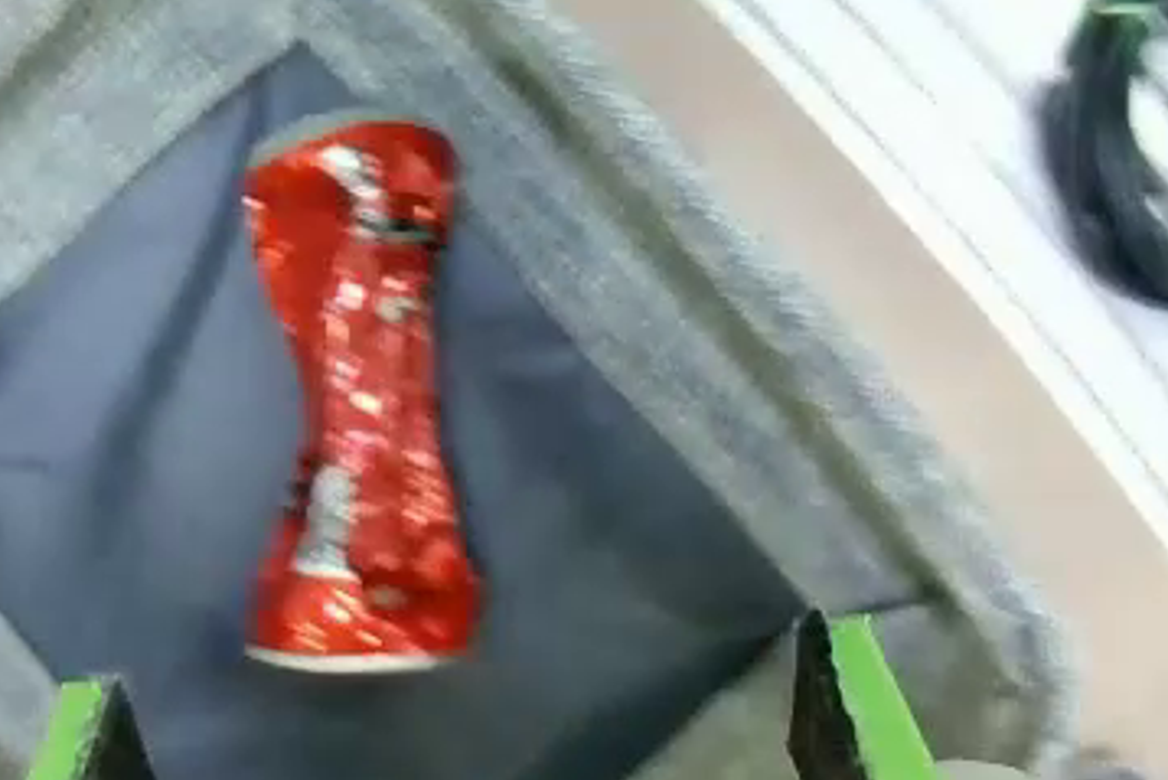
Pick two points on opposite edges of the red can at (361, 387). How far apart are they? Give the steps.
True span ~ 11.8 cm
Endpoints: (357, 122), (366, 670)
Apparent span = sqrt((366 - 357)**2 + (670 - 122)**2) = 548 px
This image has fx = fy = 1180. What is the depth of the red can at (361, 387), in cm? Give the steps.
Distance from the camera = focal length * true span / apparent span = 1180 * 11.8 / 548 = 25.4 cm
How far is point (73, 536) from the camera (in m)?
0.299
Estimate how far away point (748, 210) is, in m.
0.300
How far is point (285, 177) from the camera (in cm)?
26.1
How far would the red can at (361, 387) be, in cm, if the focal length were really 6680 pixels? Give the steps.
Distance from the camera = focal length * true span / apparent span = 6680 * 11.8 / 548 = 143.8 cm
